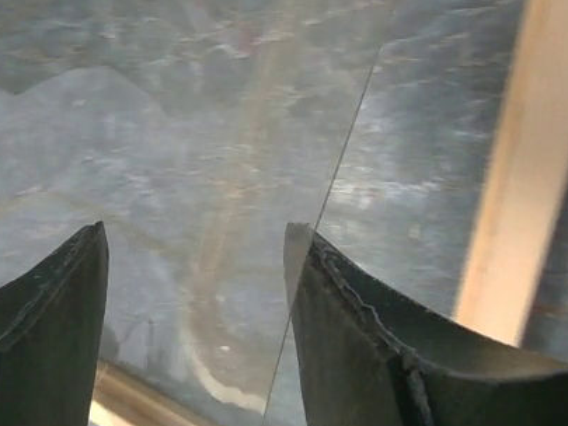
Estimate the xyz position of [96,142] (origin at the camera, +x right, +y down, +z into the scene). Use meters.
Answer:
(-0.086, -0.032, 0.268)

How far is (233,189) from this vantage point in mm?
240

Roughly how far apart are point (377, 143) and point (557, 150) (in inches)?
2.07

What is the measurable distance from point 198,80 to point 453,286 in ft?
0.386

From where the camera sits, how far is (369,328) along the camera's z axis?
8.7cm

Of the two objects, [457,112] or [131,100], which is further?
[131,100]

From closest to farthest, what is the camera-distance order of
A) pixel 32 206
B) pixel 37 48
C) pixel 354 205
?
pixel 354 205, pixel 37 48, pixel 32 206

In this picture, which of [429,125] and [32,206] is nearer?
[429,125]

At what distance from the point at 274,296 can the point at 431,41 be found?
0.381 feet

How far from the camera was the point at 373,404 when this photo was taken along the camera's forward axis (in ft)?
0.255

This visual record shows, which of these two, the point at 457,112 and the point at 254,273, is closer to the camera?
the point at 457,112

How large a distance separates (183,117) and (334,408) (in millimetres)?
164

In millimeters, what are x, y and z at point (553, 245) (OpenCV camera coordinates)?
(78, 9, 192)

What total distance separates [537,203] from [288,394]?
0.131 meters

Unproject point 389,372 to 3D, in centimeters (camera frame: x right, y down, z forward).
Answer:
(1.1, 1.8, 7.1)

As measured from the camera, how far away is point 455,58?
0.608 ft

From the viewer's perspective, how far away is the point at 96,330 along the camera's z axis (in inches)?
4.95

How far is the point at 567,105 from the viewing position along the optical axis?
0.571 ft

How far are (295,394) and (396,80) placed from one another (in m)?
0.137

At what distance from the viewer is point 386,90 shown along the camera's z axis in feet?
0.650

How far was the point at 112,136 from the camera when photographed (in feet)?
0.859

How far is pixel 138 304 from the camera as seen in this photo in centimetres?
28.8

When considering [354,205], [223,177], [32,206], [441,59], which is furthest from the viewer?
[32,206]
